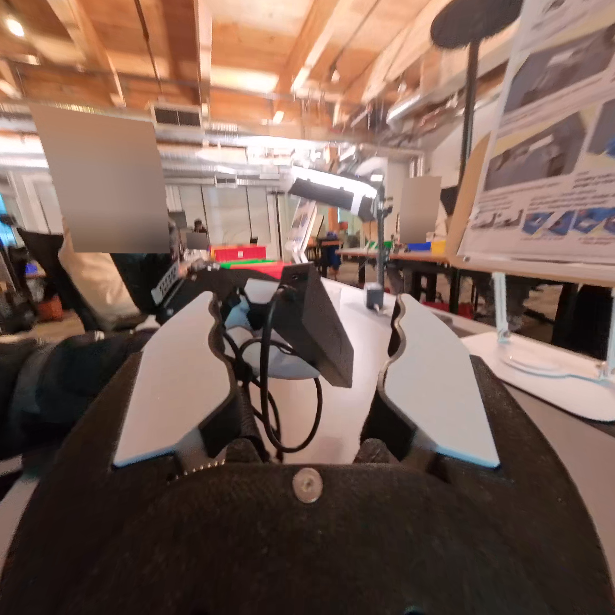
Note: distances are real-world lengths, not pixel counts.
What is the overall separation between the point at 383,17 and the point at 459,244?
14.195 feet

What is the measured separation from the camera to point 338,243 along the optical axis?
15.333 ft

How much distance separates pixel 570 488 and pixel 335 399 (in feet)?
0.992

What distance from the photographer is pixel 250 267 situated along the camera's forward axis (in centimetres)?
121.9

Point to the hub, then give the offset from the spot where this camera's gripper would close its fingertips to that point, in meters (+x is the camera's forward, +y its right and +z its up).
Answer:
(316, 319), offset (0.027, 0.006, -0.016)

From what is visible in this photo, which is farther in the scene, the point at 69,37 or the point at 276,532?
the point at 69,37

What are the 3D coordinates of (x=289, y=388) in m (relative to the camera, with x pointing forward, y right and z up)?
(0.375, -0.026, -0.118)

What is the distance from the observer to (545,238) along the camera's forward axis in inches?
13.46

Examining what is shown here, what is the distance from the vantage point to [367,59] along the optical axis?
151.57 inches

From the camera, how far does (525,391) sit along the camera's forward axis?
13.46 inches

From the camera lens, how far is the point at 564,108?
1.114ft

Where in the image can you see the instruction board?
(545, 186)

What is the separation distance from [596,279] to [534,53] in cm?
35.7

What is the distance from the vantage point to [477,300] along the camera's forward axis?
10.077ft

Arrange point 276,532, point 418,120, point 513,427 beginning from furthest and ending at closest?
point 418,120, point 513,427, point 276,532

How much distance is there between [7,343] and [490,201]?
70.1 cm

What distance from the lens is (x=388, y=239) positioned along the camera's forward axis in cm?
321.4

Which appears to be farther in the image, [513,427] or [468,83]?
[468,83]

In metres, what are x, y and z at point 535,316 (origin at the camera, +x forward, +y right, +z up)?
(2.265, 2.004, -0.083)
